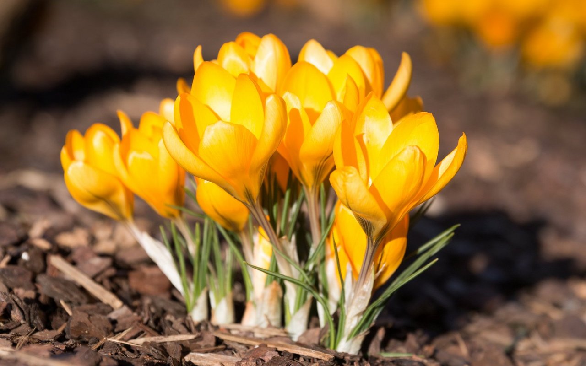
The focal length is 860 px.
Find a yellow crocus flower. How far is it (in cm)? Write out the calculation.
Pixel: (389, 165)
Opposite edges: (351, 209), (433, 117)
Span in pixels = √((433 - 351)² + (209 - 117)²) = 123 px
Actual span ≈ 3.4 cm
Depth = focal length × actual span / span in pixels = 860 × 3.4 / 123 = 23.8 cm
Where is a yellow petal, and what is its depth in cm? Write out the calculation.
Pixel: (269, 135)
Opposite edges: (258, 182), (279, 98)
Span in pixels = √((279 - 258)² + (182 - 98)²) = 87 px
Actual span ≈ 2.4 cm
Depth = focal length × actual span / span in pixels = 860 × 2.4 / 87 = 23.7 cm
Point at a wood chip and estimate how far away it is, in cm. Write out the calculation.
Pixel: (276, 345)
Opposite edges: (213, 334), (333, 357)
Span in pixels = √((333 - 213)² + (357 - 334)²) = 122 px
Actual span ≈ 4.0 cm
Depth = focal length × actual span / span in pixels = 860 × 4.0 / 122 = 28.2 cm
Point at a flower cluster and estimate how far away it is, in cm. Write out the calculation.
Pixel: (275, 182)
Opposite edges: (64, 170), (436, 191)
Span in pixels = √((436 - 64)² + (191 - 170)²) = 373 px
Actual span ≈ 11.5 cm
Depth = focal length × actual span / span in pixels = 860 × 11.5 / 373 = 26.5 cm
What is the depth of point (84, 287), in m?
0.32
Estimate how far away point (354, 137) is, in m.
0.24
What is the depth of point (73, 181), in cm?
27.1
